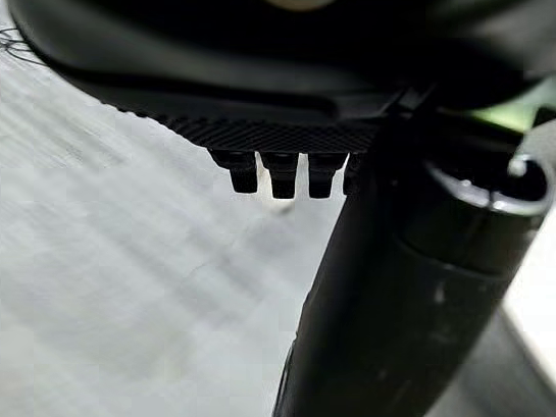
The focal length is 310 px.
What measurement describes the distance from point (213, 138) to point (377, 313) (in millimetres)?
108

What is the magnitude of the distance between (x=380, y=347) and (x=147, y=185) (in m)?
0.88

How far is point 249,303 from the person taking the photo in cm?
73.1

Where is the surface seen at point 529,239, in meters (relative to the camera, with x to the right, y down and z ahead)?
(0.082, 0.010, 0.093)

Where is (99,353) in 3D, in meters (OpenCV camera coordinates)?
(-0.320, 0.263, 0.580)

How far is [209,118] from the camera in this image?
0.07 metres

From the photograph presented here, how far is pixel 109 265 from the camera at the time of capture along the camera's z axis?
2.366 feet

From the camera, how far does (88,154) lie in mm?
935

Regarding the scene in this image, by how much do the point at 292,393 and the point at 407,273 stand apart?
0.07 m

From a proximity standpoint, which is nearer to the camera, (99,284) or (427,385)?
(427,385)

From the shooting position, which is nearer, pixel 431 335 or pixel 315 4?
pixel 315 4

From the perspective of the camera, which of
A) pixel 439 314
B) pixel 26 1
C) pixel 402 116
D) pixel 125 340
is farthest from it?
pixel 125 340

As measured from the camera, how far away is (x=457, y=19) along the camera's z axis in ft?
0.22

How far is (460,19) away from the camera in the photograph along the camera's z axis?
68 millimetres

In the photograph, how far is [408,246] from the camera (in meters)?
0.13

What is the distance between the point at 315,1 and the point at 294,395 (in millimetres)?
126

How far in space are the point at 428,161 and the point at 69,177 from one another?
0.98 m

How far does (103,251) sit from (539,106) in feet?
2.66

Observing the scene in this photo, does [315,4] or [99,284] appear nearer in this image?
[315,4]

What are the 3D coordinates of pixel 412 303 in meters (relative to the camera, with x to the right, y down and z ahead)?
(0.059, 0.042, 0.128)

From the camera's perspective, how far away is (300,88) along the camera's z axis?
7.3cm

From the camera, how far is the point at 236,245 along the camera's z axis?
837mm

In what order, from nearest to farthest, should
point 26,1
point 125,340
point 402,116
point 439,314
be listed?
1. point 26,1
2. point 402,116
3. point 439,314
4. point 125,340
